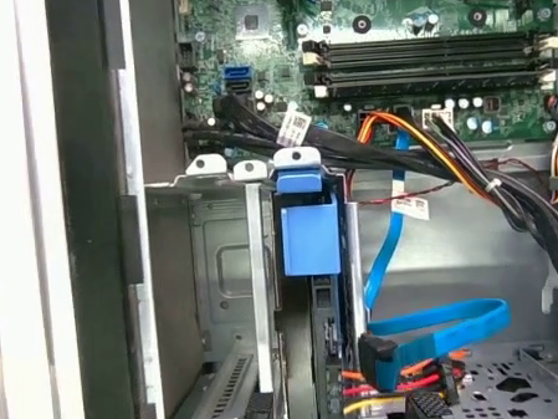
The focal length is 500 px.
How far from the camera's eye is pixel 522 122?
31.4cm

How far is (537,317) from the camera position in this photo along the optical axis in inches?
13.09

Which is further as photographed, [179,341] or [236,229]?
[236,229]

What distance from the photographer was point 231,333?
34.3cm

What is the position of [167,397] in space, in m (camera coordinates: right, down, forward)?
(-0.056, 0.095, 0.249)

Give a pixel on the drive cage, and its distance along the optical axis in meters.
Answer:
[204, 295], 0.345 meters

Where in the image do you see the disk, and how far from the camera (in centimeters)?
(311, 349), 19.2 centimeters

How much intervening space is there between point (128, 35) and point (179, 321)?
0.167m

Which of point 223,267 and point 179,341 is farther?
point 223,267

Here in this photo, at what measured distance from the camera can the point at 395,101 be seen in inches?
12.43

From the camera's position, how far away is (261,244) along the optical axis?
0.622 ft

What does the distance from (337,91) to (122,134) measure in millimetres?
162

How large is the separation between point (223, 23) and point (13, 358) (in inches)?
11.03

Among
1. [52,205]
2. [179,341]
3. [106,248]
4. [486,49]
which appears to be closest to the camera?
[106,248]

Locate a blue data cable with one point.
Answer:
[477,323]

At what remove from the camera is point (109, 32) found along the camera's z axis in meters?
0.178

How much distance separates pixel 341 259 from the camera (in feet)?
0.622

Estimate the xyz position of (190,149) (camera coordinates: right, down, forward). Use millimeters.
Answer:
(-56, -38, 323)

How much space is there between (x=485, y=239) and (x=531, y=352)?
85 mm

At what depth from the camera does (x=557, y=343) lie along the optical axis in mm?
330
